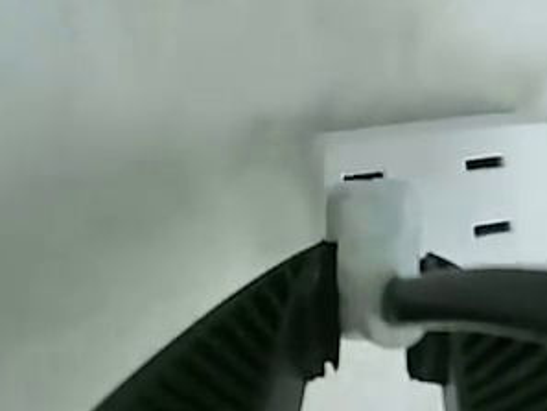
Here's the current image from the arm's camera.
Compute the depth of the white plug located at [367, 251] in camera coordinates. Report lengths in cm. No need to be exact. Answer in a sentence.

I'd estimate 12 cm.

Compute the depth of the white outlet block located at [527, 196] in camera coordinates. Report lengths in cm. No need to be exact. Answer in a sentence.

I'd estimate 14 cm.

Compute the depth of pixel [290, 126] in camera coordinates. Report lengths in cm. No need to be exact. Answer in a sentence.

I'd estimate 16 cm.

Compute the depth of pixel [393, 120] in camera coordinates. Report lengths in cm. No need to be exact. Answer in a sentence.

I'd estimate 16 cm.

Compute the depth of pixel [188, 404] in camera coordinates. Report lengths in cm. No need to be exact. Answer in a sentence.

I'd estimate 10 cm.

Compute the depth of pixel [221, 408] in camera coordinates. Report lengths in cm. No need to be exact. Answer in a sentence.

I'd estimate 10 cm.

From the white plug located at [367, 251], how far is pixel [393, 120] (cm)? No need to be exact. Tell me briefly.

roughly 5 cm

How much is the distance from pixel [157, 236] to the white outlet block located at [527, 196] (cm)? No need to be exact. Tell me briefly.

Best guess: 7 cm.

